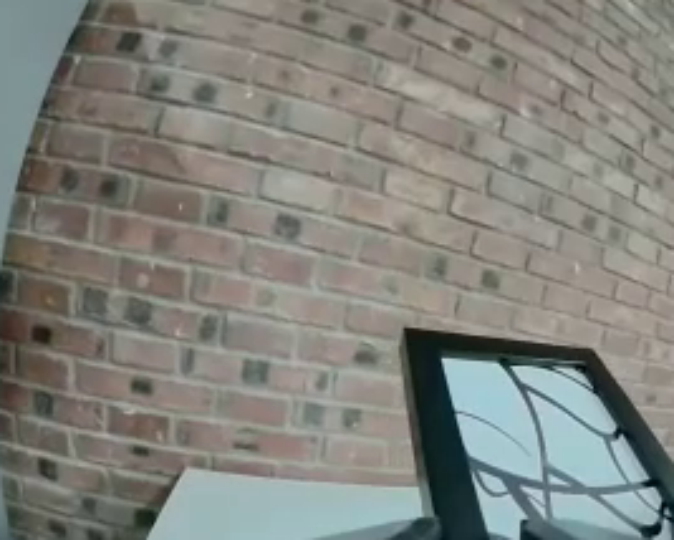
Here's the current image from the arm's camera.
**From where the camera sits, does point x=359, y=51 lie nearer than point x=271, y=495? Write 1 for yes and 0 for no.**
0

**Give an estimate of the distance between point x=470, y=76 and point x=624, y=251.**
Around 0.485 metres.

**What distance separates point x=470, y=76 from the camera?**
Around 0.638 metres.

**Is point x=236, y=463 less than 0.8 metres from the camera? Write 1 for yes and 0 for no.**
1

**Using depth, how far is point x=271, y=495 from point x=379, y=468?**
Around 0.198 metres.

